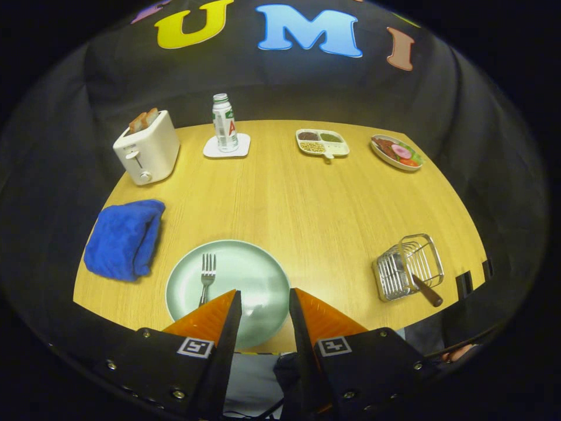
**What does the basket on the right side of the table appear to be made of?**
The basket appears to be made of metal wire.

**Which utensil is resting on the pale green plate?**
A fork.

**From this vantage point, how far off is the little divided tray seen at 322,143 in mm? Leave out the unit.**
538

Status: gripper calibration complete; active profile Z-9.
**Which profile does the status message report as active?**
Z-9

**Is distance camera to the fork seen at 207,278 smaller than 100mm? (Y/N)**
N

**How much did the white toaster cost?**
The photo cannot show that.

